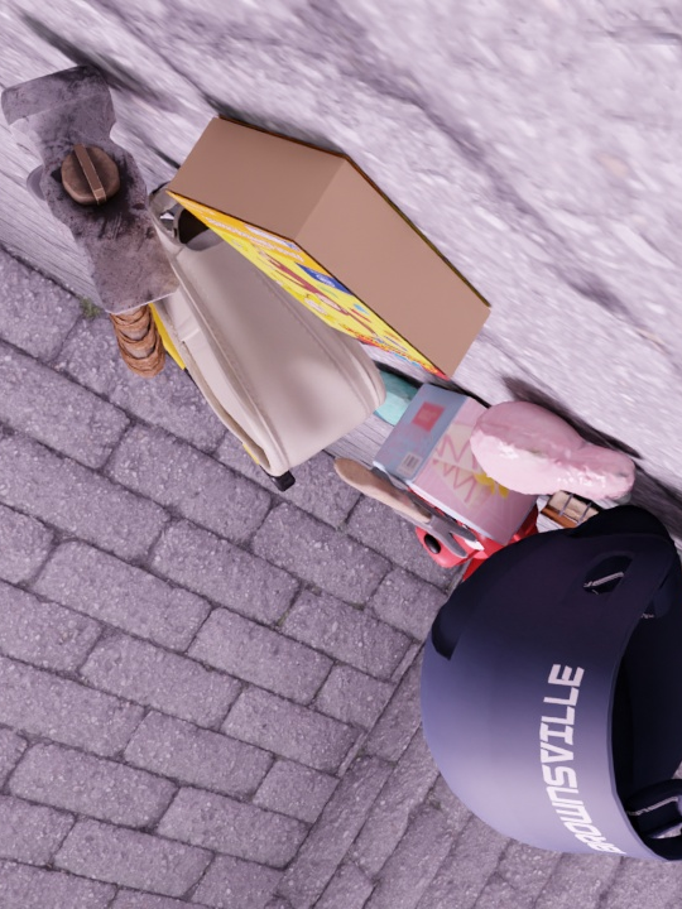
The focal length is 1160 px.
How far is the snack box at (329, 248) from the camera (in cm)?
52.6
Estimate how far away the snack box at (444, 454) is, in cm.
88.1
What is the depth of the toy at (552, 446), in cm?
72.4
